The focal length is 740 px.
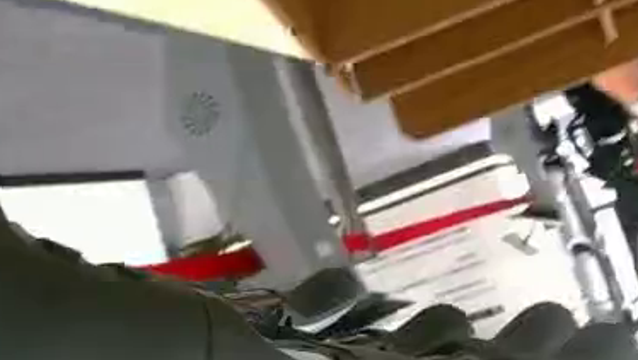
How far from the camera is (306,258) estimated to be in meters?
1.49

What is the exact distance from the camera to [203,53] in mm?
1575

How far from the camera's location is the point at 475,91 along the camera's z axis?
11.73 inches

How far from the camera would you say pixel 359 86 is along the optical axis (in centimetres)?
29.1

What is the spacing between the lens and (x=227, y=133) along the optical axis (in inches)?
61.34

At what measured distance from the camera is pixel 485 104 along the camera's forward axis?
0.973ft

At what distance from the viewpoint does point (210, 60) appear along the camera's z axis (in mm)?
1566
